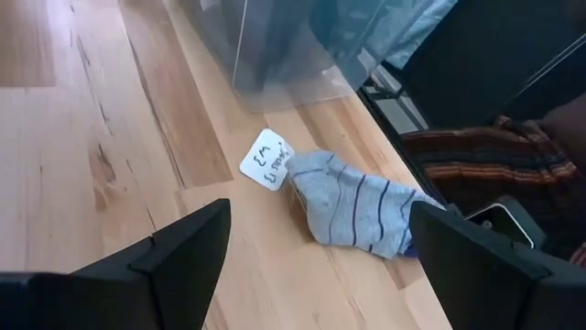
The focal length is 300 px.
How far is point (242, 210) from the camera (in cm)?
22.2
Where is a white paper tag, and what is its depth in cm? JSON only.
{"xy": [265, 158], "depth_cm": 25.8}
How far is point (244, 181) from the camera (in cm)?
23.8
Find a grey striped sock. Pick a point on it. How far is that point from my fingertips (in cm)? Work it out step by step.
Where the fingertips would meet: at (322, 219), depth ≈ 11.0 cm
Grey striped sock: at (352, 203), depth ≈ 24.8 cm
Ahead = object depth - fingertip depth = 24.8 - 11.0 = 13.8 cm
Right of the fingertips ≈ 3.8 cm
Down from the fingertips ≈ 1.1 cm
Distance = √(ahead² + right² + down²) = √(13.8² + 3.8² + 1.1²) = 14.4 cm
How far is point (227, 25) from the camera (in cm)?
25.7
